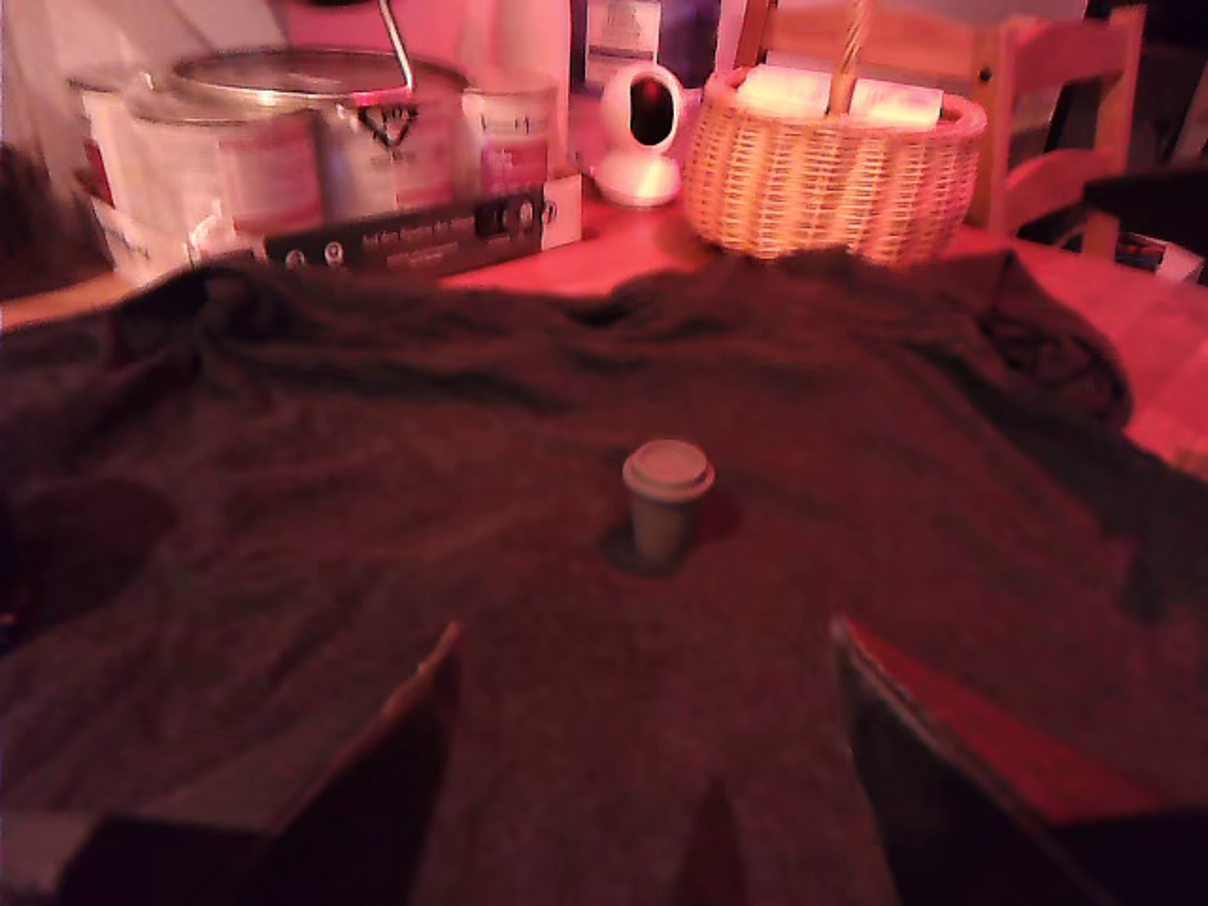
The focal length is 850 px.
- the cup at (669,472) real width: 3 centimetres
